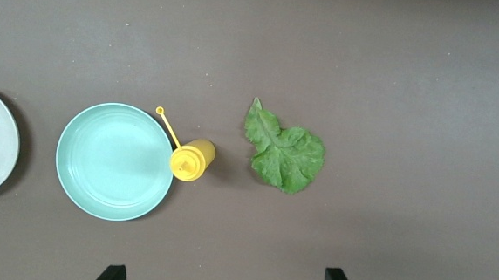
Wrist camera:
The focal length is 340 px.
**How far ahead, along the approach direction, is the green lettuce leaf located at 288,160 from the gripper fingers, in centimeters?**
41.1 cm

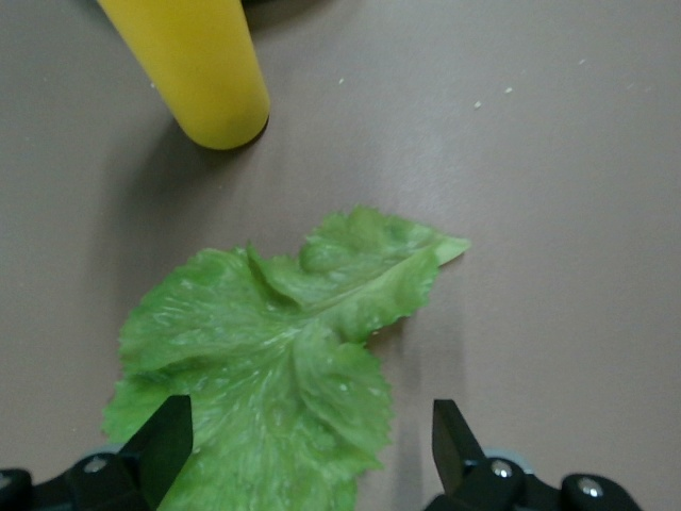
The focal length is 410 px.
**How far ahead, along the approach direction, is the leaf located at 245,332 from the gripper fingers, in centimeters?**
0.6 cm

